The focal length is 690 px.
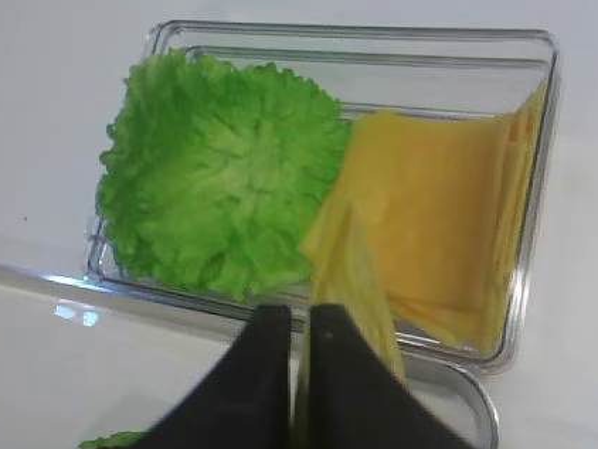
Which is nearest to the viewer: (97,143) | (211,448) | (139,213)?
(211,448)

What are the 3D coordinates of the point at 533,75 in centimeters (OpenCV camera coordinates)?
(11.3, -7.2, 33.4)

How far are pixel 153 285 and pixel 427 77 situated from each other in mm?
173

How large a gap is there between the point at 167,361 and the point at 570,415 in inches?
7.87

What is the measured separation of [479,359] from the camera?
0.272 metres

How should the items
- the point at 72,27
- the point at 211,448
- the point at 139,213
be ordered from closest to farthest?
the point at 211,448 < the point at 139,213 < the point at 72,27

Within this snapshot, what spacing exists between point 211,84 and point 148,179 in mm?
64

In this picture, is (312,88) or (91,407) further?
(91,407)

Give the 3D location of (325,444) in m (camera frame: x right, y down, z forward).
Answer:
(0.003, 0.027, 0.086)

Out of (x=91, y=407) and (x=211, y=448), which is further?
(x=91, y=407)

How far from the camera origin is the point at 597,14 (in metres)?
0.335

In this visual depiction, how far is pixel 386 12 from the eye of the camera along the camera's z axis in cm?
37.9

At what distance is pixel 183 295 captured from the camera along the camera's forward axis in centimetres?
33.6

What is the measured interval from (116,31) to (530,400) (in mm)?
334

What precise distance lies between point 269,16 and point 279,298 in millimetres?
177

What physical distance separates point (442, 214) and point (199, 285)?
4.73 inches

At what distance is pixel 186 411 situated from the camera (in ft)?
0.266

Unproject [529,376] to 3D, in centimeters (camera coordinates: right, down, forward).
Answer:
(10.1, 6.6, 30.4)

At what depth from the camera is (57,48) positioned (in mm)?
468

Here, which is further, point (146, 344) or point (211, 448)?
point (146, 344)

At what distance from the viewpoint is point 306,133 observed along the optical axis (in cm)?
33.8

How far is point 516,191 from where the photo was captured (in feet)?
0.849

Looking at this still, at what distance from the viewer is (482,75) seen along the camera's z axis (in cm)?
34.4
